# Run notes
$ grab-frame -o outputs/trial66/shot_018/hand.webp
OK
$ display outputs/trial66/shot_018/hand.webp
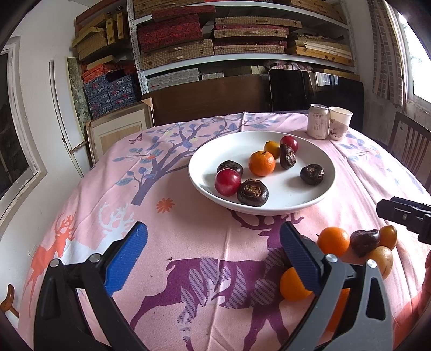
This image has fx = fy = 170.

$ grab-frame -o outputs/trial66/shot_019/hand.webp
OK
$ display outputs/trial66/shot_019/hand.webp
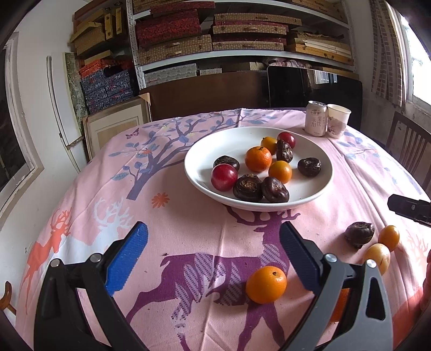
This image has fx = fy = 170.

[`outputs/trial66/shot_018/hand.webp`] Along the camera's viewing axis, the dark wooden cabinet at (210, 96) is 42.5 inches out.
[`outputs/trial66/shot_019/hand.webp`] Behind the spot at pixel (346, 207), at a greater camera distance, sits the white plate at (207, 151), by 5.4 inches.
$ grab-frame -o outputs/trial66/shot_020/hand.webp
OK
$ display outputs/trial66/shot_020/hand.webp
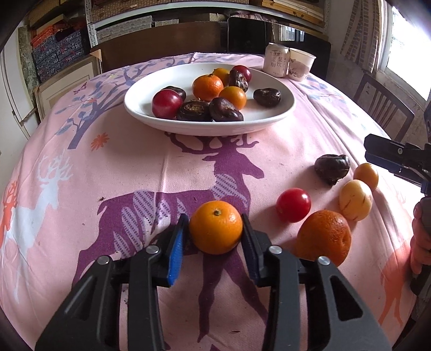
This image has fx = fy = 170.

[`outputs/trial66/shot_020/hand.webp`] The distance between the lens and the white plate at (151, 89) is 9.6 inches.
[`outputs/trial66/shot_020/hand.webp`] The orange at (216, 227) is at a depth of 3.8 inches.
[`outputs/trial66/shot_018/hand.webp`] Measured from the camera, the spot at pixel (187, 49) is 35.1 inches away.
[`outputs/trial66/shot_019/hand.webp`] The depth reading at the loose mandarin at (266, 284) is 4.4 inches.
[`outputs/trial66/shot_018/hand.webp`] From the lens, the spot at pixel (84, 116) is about 42.5 inches away.
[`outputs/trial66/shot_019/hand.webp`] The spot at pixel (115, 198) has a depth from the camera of 10.5 inches.
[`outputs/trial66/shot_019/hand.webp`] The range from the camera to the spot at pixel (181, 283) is 5.7 inches.
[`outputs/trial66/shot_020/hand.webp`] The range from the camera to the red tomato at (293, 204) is 4.5 inches.
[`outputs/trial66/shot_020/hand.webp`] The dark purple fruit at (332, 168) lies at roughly 5.2 inches from the camera.
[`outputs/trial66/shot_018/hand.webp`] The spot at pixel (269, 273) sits 5.8 inches from the camera.
